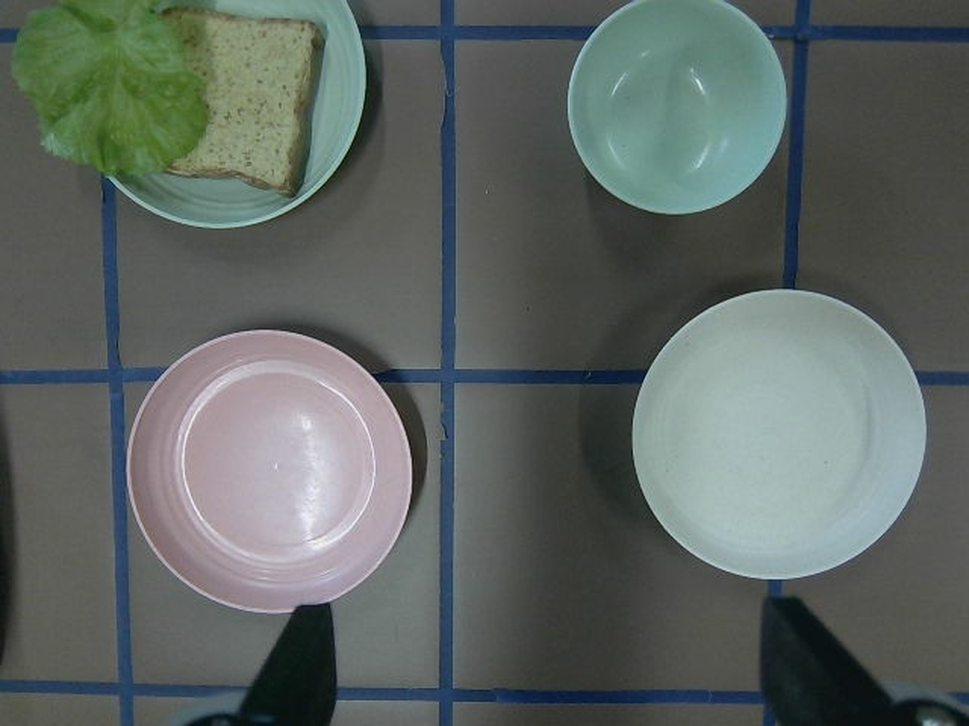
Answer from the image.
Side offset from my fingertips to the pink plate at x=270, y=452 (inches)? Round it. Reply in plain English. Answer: With respect to the gripper tips, the lateral displacement of the pink plate at x=270, y=452 is 7 inches to the left.
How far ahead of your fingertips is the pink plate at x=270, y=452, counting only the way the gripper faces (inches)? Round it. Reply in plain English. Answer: Counting only the direction the gripper points, the pink plate at x=270, y=452 is ahead of the jaw tips by 14 inches.
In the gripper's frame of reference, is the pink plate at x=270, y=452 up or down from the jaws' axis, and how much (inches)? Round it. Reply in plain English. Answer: In gripper coordinates, the vertical correction needed to align with the pink plate at x=270, y=452 is 2 inches down.
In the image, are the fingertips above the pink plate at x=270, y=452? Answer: No.
